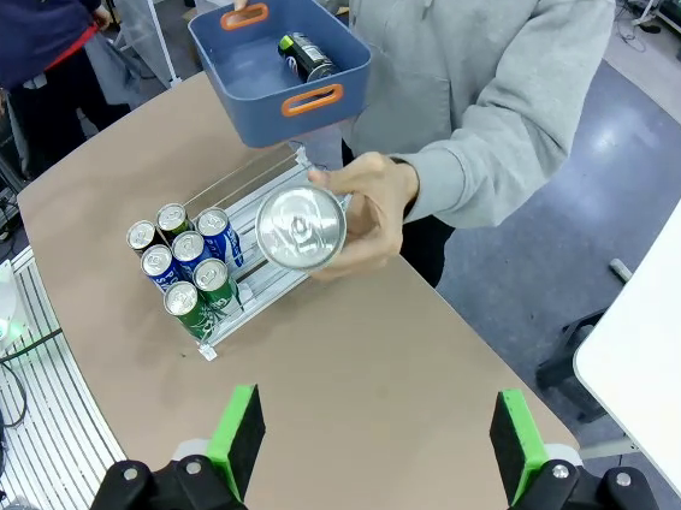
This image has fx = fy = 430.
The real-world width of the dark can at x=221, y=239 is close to 5 centimetres.
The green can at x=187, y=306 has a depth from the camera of 57 centimetres.
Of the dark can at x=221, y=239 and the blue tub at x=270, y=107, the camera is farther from the dark can.
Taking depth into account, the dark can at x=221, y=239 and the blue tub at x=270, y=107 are 24 centimetres apart.
